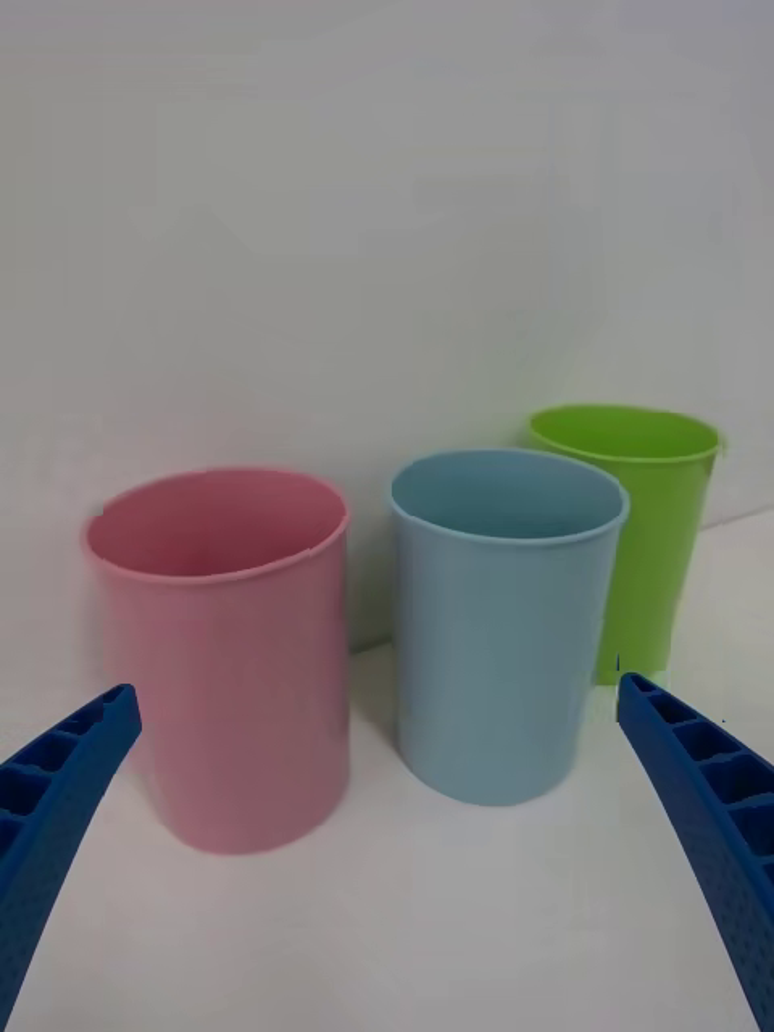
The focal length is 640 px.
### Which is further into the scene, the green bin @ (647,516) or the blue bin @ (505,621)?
the green bin

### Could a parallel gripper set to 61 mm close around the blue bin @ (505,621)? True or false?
false

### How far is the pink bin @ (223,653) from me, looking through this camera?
approximately 353 mm

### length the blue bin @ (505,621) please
approximately 269 mm

